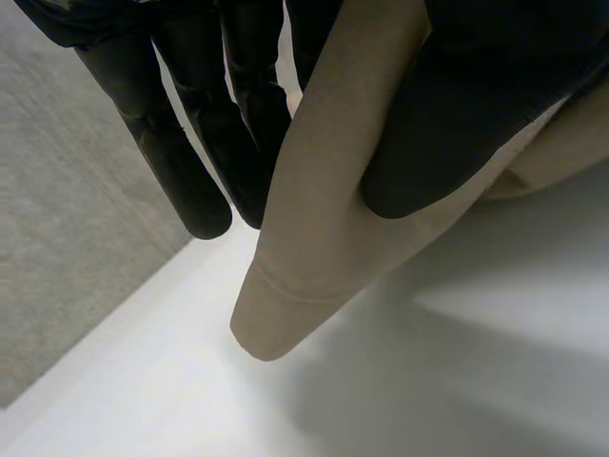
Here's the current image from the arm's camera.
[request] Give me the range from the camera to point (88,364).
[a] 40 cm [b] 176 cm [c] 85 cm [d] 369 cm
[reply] [a]
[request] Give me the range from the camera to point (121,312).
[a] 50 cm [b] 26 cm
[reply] [a]
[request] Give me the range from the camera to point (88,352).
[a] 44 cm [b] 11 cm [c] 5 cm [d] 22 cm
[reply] [a]
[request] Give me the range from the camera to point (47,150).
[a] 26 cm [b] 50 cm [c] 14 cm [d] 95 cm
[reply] [b]
